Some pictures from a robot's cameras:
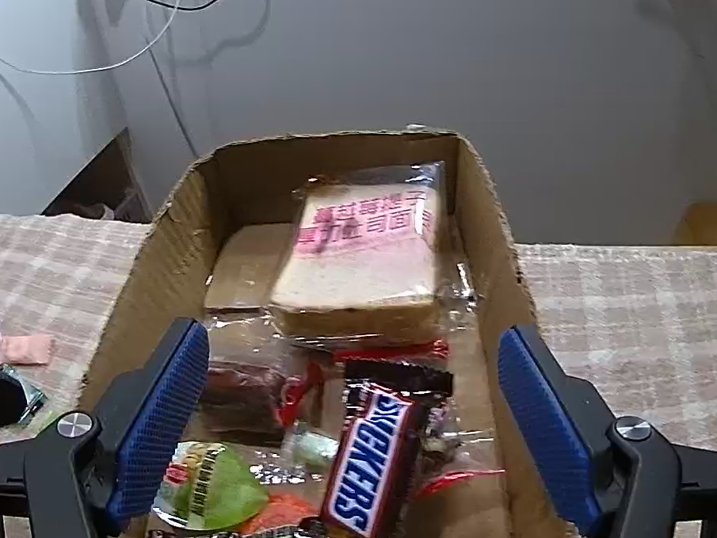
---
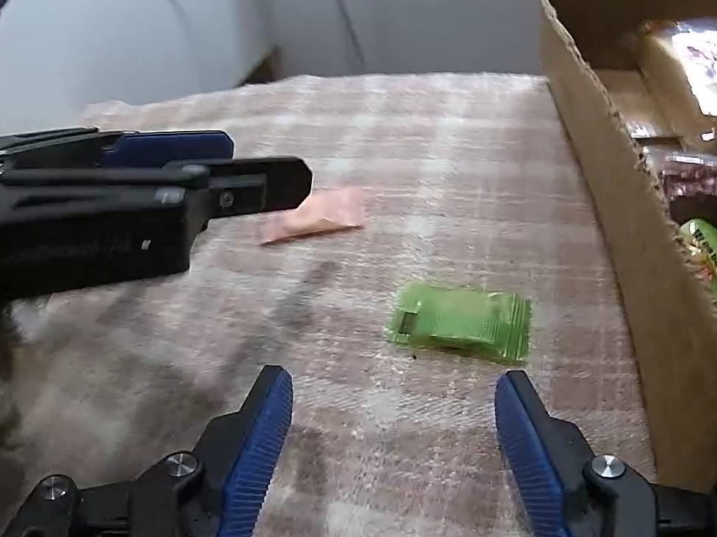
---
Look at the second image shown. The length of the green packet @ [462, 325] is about 47mm.
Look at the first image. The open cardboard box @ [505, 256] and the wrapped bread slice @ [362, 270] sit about 67mm from each other.
